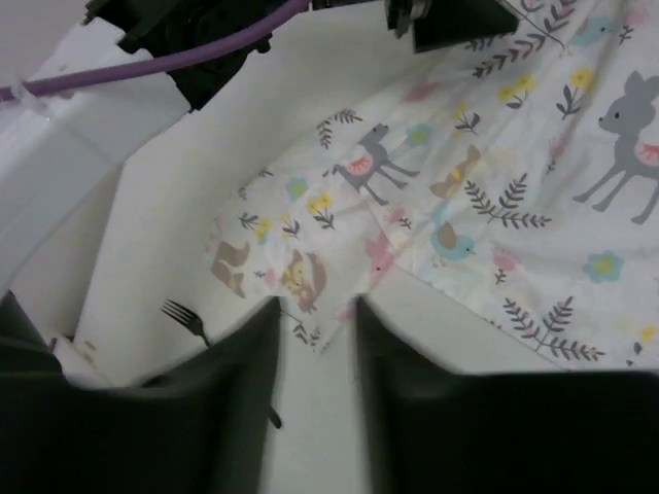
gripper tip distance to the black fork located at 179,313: 42.2 cm
